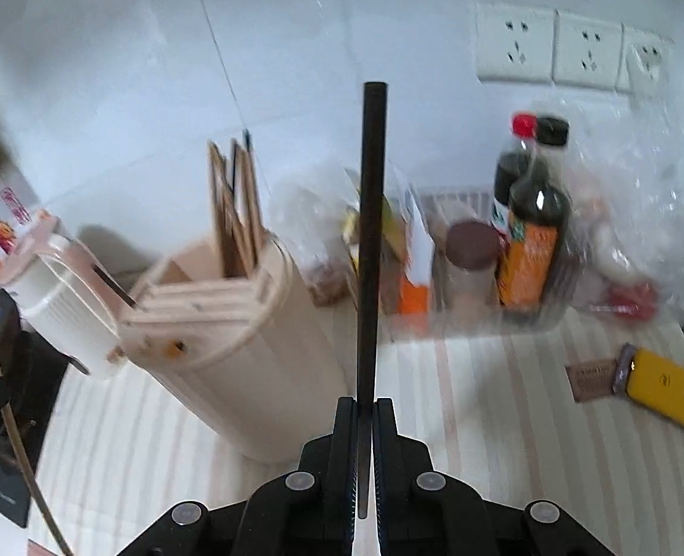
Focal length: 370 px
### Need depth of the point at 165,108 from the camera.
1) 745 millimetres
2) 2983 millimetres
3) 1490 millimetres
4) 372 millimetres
4)

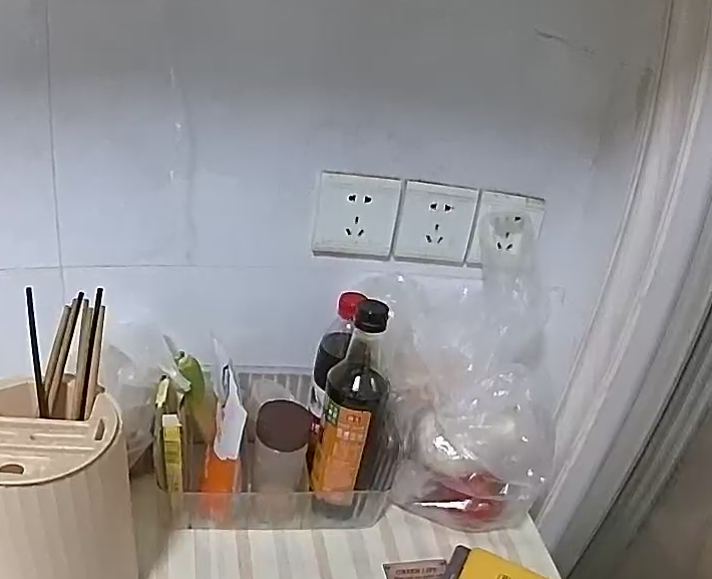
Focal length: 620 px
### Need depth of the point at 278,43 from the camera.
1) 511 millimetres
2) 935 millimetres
1)

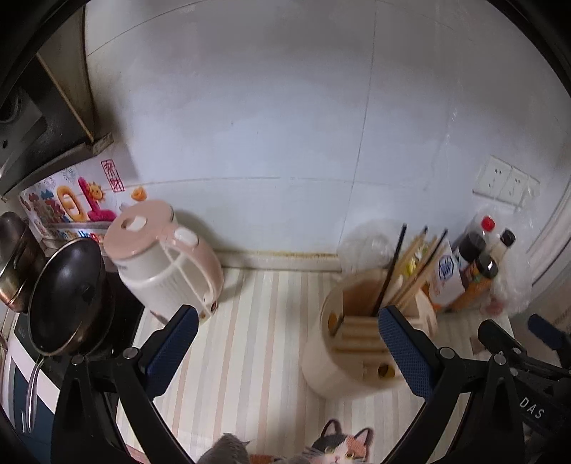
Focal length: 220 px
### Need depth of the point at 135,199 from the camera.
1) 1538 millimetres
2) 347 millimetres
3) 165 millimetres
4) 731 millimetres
2)

